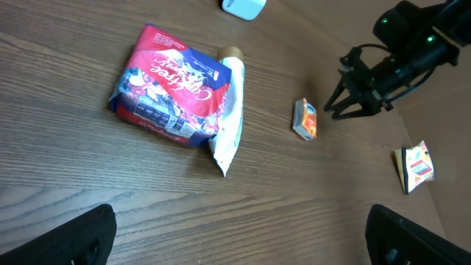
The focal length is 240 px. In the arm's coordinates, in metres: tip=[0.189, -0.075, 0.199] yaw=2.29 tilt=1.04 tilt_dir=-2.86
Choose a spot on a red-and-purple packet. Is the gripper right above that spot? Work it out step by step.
Red-and-purple packet: at (171, 92)
Going straight down, the gripper lands at: (116, 233)
Offset right in the image ≈ 0.019 m
Offset up in the image ≈ 0.158 m
Image right, in the arm's axes = (cos(yaw), sin(yaw)) = (cos(2.29), sin(2.29)) = (-0.659, 0.752)
Image up, in the arm's axes = (-sin(yaw), cos(yaw)) = (-0.752, -0.659)
Move = offset right * image right + offset up * image up = 0.019 * (-0.659, 0.752) + 0.158 * (-0.752, -0.659) = (-0.131, -0.090) m
New position = tip + move = (0.189, -0.075) + (-0.131, -0.090) = (0.058, -0.165) m
Distance to move = sqrt((-0.131)^2 + (-0.090)^2) = 0.159 m
Lined up (within 0.02 m)? 0.159 >= 0.02, so no
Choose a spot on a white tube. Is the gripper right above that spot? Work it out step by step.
White tube: at (224, 142)
Going straight down, the gripper lands at: (116, 233)
Offset right in the image ≈ 0.105 m
Offset up in the image ≈ 0.118 m
Image right, in the arm's axes = (cos(yaw), sin(yaw)) = (cos(2.29), sin(2.29)) = (-0.659, 0.752)
Image up, in the arm's axes = (-sin(yaw), cos(yaw)) = (-0.752, -0.659)
Move = offset right * image right + offset up * image up = 0.105 * (-0.659, 0.752) + 0.118 * (-0.752, -0.659) = (-0.158, 0.001) m
New position = tip + move = (0.189, -0.075) + (-0.158, 0.001) = (0.031, -0.074) m
Distance to move = sqrt((-0.158)^2 + 0.001^2) = 0.158 m
Lined up (within 0.02 m)? 0.158 >= 0.02, so no
